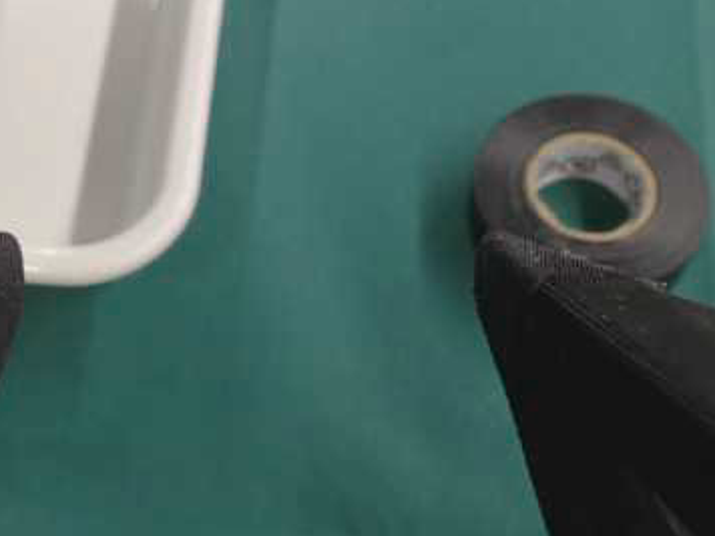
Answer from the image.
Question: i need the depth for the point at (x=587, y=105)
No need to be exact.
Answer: approximately 39 cm

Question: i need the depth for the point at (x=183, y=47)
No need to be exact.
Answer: approximately 37 cm

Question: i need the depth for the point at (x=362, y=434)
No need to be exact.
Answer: approximately 35 cm

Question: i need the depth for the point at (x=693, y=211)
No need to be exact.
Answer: approximately 37 cm

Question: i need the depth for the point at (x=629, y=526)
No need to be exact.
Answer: approximately 13 cm

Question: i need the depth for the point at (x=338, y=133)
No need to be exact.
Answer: approximately 40 cm

